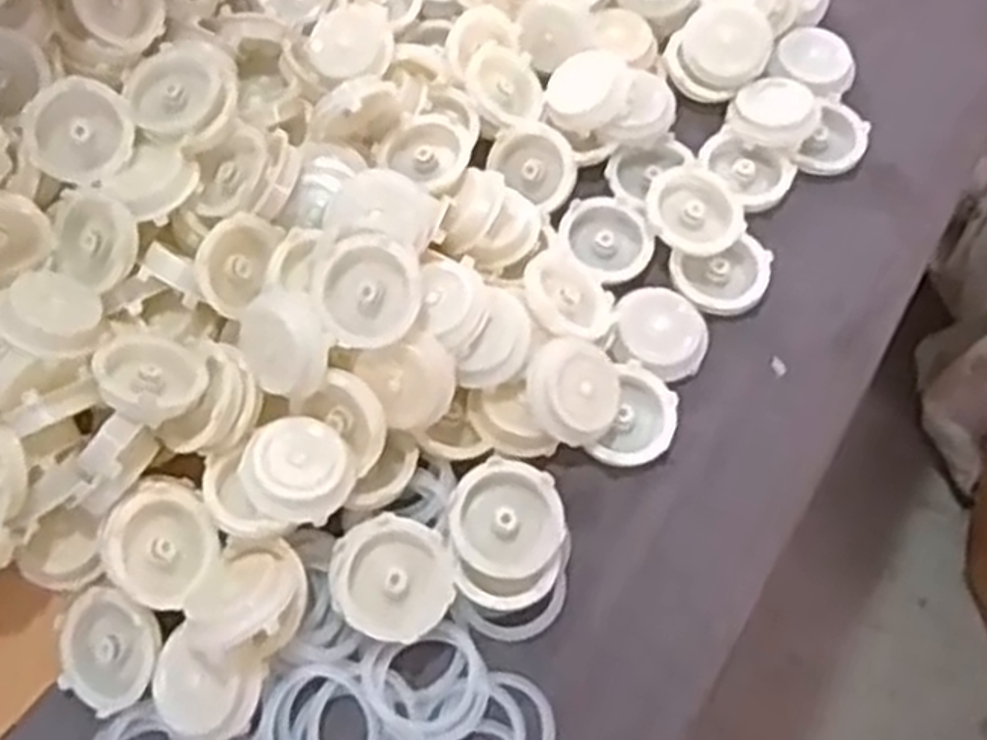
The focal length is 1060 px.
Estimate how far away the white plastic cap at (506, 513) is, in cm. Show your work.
Opposite edges: (506, 459), (506, 582)
Physical size: about 6.4 cm
Apparent size = 582 - 459 = 123 px
Depth = focal length * physical size / apparent size = 1060 * 6.4 / 123 = 55.2 cm
